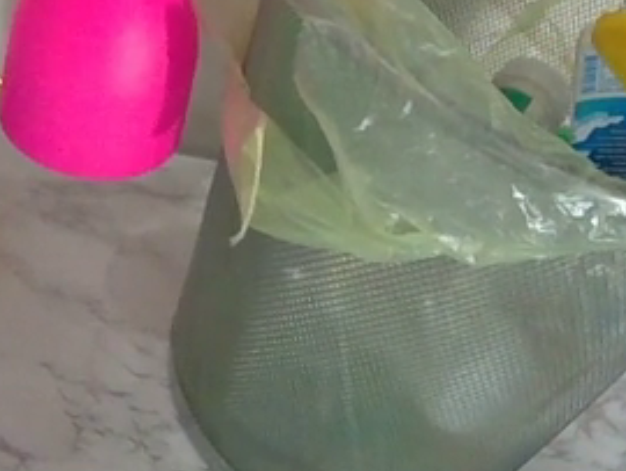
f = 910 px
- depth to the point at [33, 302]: 52 centimeters
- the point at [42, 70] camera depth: 37 centimeters
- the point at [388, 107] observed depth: 28 centimeters
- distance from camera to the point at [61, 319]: 52 centimeters
